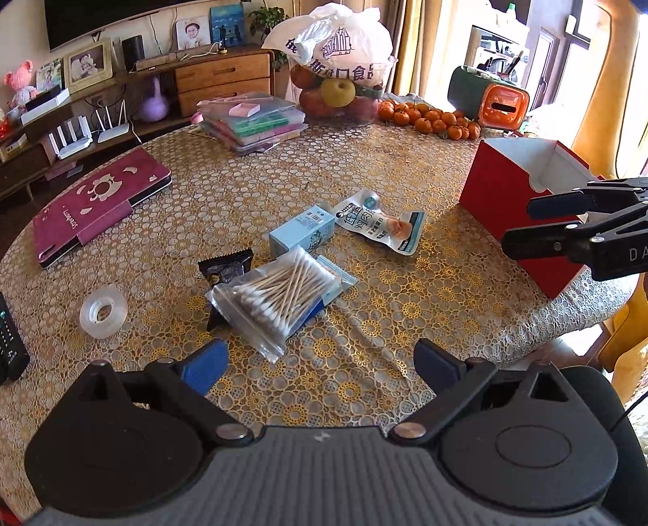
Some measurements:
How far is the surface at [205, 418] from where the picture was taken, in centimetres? Around 6 centimetres.
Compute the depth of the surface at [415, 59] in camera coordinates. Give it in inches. It's roughly 52 inches from the lens.
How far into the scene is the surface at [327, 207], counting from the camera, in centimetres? Looks like 39 centimetres.
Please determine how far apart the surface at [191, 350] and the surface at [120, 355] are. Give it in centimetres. Somewhere around 8 centimetres.
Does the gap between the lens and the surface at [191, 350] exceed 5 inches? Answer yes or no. yes
